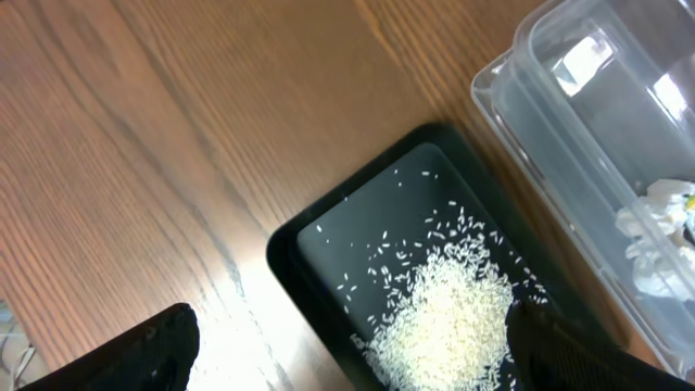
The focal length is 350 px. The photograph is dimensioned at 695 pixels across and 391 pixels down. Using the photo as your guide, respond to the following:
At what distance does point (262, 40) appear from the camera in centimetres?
32.9

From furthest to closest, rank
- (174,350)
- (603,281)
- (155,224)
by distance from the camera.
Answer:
(155,224) → (603,281) → (174,350)

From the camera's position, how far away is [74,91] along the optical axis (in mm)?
341

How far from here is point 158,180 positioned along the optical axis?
1.093 ft

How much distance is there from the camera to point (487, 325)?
310 mm

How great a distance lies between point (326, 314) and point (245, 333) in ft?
0.254

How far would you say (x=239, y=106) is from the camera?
32.9 centimetres

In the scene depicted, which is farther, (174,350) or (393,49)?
(393,49)

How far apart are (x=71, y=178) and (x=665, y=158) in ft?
1.788

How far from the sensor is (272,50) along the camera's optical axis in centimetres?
32.8

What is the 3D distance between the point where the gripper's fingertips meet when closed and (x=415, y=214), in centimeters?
22.9

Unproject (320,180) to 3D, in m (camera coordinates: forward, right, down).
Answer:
(0.322, -0.026, -0.014)

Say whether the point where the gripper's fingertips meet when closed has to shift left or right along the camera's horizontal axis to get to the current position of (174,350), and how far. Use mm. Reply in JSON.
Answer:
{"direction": "left", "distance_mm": 41}

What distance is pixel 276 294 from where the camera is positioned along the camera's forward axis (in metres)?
0.323

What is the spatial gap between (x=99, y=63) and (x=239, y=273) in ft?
0.808

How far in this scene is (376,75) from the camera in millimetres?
321

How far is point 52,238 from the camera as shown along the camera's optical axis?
13.38 inches

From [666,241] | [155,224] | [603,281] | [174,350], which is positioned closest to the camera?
[174,350]

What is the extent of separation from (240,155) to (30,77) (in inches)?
8.98

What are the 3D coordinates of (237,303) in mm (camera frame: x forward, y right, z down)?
(326, -104, 99)

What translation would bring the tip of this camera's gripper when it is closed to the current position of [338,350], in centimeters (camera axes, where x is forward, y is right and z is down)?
(22.1, -1.0, 10.5)

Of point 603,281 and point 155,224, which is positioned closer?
point 603,281

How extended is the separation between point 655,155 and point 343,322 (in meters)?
0.309

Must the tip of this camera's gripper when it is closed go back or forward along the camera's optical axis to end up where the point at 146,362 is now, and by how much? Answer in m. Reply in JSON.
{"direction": "back", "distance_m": 0.023}

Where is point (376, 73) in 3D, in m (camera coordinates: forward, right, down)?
(0.321, 0.024, -0.112)

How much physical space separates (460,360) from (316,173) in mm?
211
